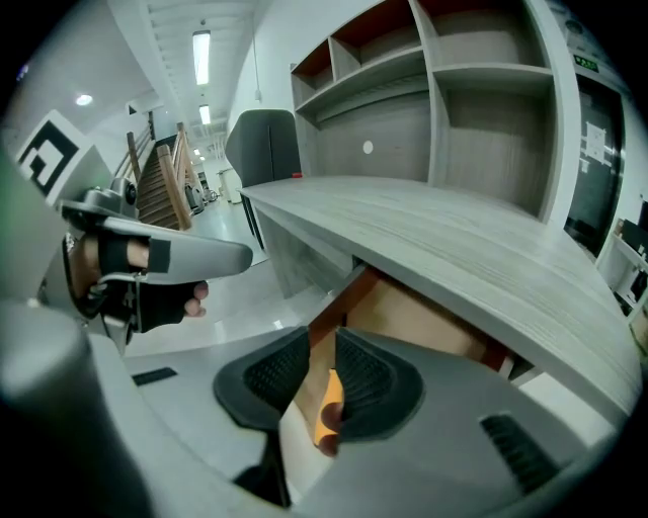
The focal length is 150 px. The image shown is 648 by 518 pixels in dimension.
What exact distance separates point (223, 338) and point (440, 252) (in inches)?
41.36

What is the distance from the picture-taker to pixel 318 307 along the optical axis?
0.174m

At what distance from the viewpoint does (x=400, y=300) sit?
0.190 m

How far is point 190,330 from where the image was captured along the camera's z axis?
74.9 cm

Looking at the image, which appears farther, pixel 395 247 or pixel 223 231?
pixel 223 231

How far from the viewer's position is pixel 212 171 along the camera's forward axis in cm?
335.8

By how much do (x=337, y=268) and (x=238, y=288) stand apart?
2.032ft

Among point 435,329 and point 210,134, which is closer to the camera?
point 435,329

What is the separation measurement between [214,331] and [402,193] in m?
1.121

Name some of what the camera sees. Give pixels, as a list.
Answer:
- orange handle (326, 410)

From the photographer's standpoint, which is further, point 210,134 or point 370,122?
point 210,134

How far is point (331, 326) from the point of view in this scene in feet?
0.638

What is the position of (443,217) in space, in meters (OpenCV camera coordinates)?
(0.124, -0.040, 0.130)

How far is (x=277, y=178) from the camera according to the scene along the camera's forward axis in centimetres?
78.1

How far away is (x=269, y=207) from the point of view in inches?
9.93

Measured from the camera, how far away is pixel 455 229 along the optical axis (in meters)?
0.106

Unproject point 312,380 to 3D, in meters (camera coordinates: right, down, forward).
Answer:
(-0.014, 0.162, 0.164)

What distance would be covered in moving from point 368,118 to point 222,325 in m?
1.281
